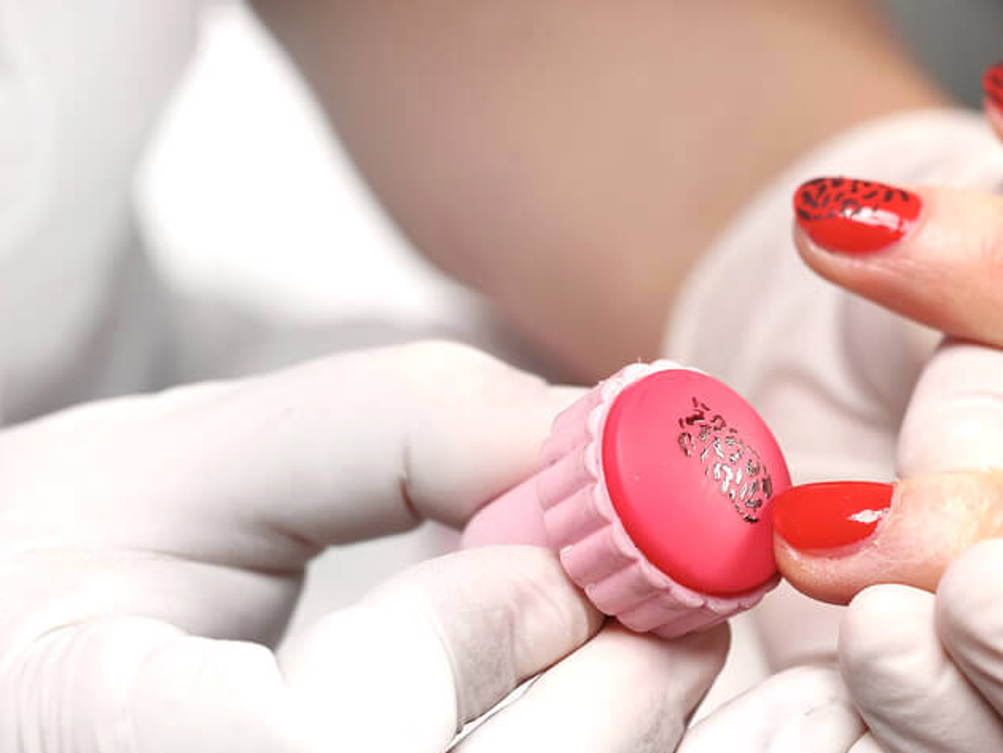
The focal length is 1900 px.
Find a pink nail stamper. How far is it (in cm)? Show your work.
Position in the image: (651, 499)
Endpoints: (483, 508), (785, 489)
Apparent size = sqrt((785 - 483)**2 + (508 - 489)**2) = 303 px
True size ~ 3.2 cm
Distance = focal length * true size / apparent size = 1900 * 3.2 / 303 = 20.1 cm
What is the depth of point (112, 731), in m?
0.19
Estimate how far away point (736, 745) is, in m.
0.21
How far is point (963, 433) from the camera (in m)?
0.22
